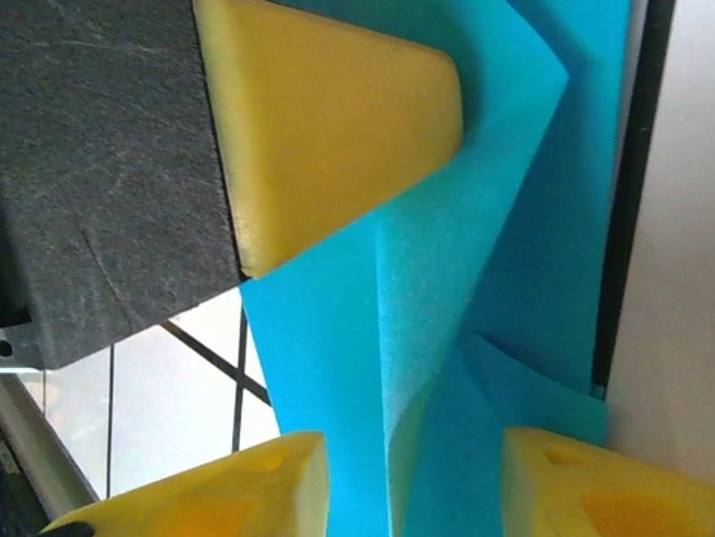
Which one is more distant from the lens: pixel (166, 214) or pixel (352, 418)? Pixel (352, 418).
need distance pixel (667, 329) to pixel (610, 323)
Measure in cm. 0.8 centimeters.
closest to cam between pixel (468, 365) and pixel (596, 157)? Pixel (596, 157).
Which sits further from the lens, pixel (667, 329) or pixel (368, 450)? Pixel (368, 450).
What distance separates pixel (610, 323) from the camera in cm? 8.5 centimeters.
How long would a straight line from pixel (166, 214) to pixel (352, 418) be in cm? 6.8 centimeters.
